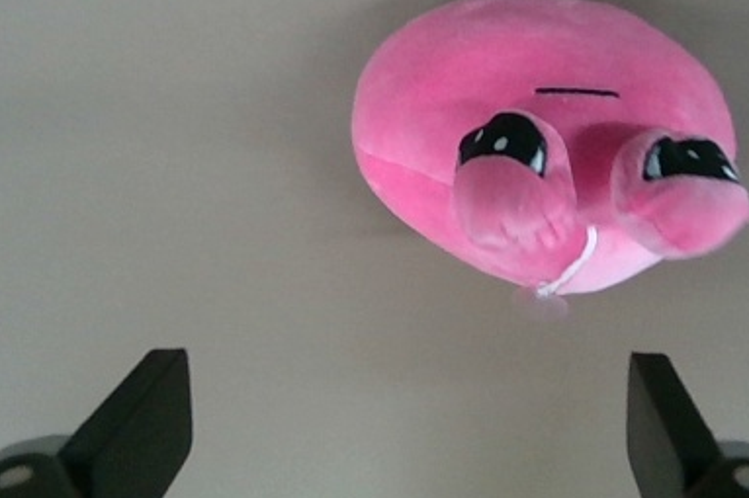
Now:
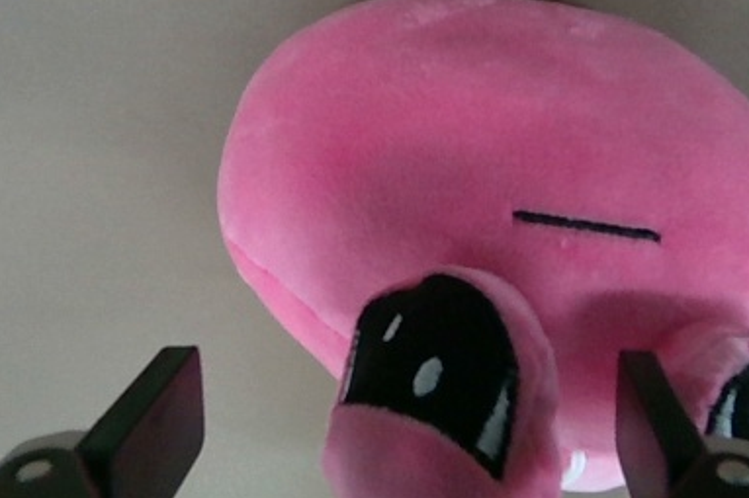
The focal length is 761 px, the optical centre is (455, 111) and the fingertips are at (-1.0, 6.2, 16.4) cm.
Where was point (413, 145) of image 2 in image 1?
[475, 64]
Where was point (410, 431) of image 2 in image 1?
[495, 160]
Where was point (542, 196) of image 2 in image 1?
[550, 79]
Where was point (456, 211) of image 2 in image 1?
[504, 94]
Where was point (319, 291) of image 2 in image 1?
[429, 160]
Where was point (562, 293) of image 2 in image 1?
[567, 126]
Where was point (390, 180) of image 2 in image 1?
[465, 85]
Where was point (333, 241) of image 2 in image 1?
[436, 125]
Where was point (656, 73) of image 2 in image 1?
[609, 20]
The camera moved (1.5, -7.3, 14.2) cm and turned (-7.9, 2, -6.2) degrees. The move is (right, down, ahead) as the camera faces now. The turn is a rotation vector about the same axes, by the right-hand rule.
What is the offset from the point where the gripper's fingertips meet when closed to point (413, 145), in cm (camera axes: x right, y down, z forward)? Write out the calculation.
In image 1: (475, 64)
Lens distortion: small
With the camera's turn undone = (475, 64) rotated by (7.9, -2, 6.2) degrees = (459, -42)
Parallax in y = -42 − 145 = -187 px
Pixels from centre = -42 − 111 = -153 px
Depth = (focal length × move down − pixels from centre × move ahead) ÷ parallax = (761 × (-7.3) − (-153) × 14.2) ÷ (-187) = (-5555.3 − (-2172.6)) ÷ (-187) = -3382.7 ÷ (-187) = 18.1 cm
Right of the camera = (x − centre x) × depth ÷ focal length = (413 − 455) × 18.1 ÷ 761 = -1.0 cm
Down from the camera = (y − centre y) × depth ÷ focal length = (145 − 111) × 18.1 ÷ 761 = 0.8 cm
From the fingertips = (right, down, depth) − fingertips = (-1.0, 0.8, 18.1) − (-1.0, 6.2, 16.4) = (0.0, -5.4, 1.7) cm
Is that point where the fingertips would close? no
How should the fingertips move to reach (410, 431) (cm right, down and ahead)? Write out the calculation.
In image 1: (495, 160)
Lens distortion: small
With the camera's turn undone = (495, 160) rotated by (7.9, -2, 6.2) degrees = (469, 58)
Parallax in y = 58 − 431 = -373 px
Pixels from centre = 58 − 111 = -53 px
Depth = (focal length × move down − pixels from centre × move ahead) ÷ parallax = (761 × (-7.3) − (-53) × 14.2) ÷ (-373) = (-5555.3 − (-752.6)) ÷ (-373) = -4802.7 ÷ (-373) = 12.9 cm
Right of the camera = (x − centre x) × depth ÷ focal length = (410 − 455) × 12.9 ÷ 761 = -0.8 cm
Down from the camera = (y − centre y) × depth ÷ focal length = (431 − 111) × 12.9 ÷ 761 = 5.4 cm
From the fingertips = (right, down, depth) − fingertips = (-0.8, 5.4, 12.9) − (-1.0, 6.2, 16.4) = (0.2, -0.8, -3.5) cm
Is that point where the fingertips would close? maybe
